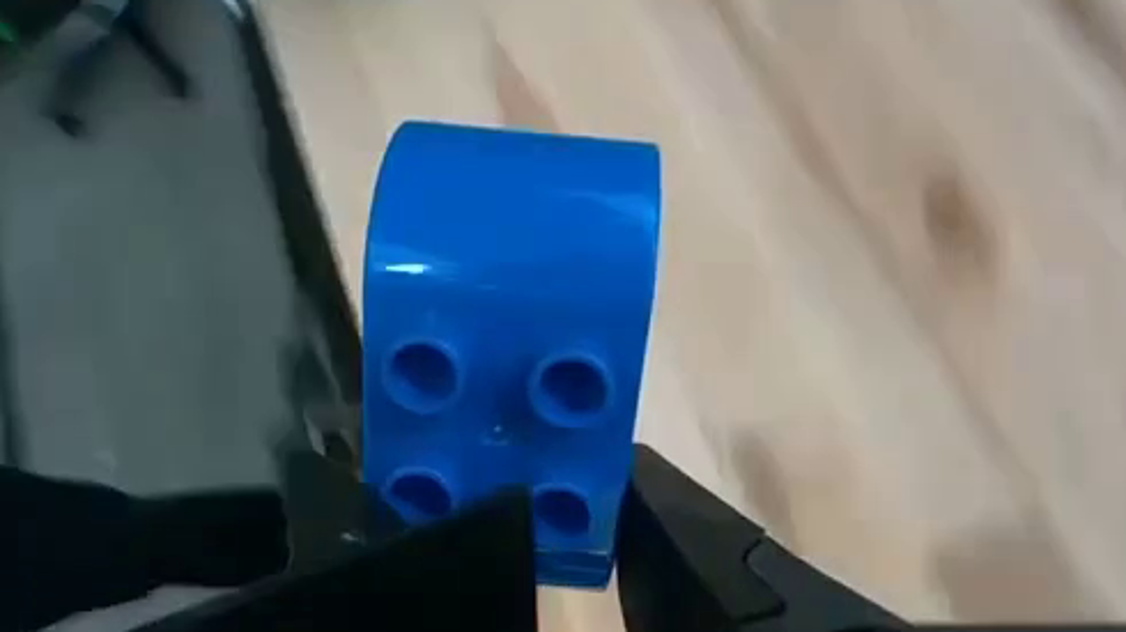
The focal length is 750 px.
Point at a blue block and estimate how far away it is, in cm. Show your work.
Position in the image: (511, 334)
Edges: (360, 342), (642, 368)
Span in the image = sqrt((642 - 360)^2 + (368 - 342)^2) = 283 px
Actual span: about 3.1 cm
Depth = focal length * actual span / span in the image = 750 * 3.1 / 283 = 8.2 cm
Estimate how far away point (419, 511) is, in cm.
8.9
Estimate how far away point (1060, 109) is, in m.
0.262
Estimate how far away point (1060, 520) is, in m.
0.241
